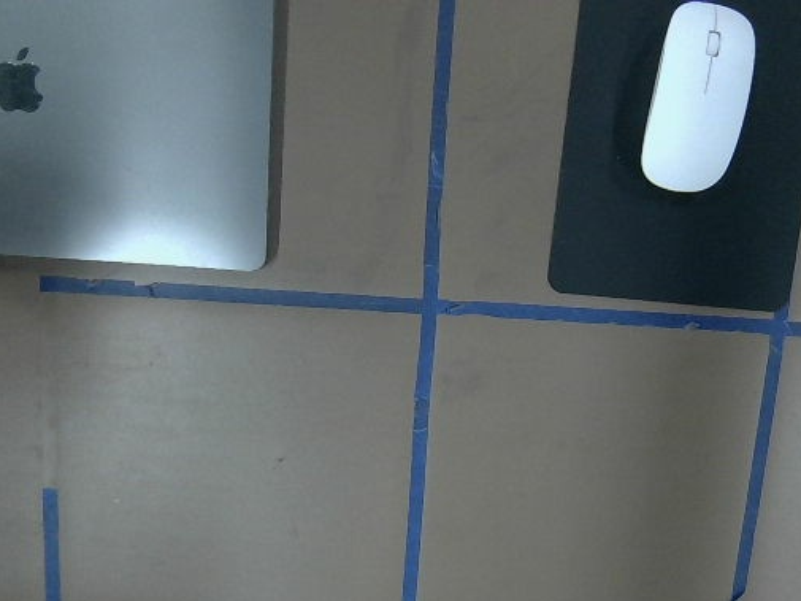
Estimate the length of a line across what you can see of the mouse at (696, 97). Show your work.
Real size ≈ 6.0 cm
Edge pixels: (653, 88), (746, 108)
Size in the image = sqrt((746 - 653)^2 + (108 - 88)^2) = 95 px
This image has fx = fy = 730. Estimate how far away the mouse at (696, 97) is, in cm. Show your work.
Depth = focal length * real size / size in the image = 730 * 6.0 / 95 = 46.1 cm
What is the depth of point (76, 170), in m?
0.454
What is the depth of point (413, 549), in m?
0.515
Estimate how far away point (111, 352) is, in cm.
48.0
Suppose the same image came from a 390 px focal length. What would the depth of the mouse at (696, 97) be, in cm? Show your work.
Depth = focal length * real size / size in the image = 390 * 6.0 / 95 = 24.6 cm
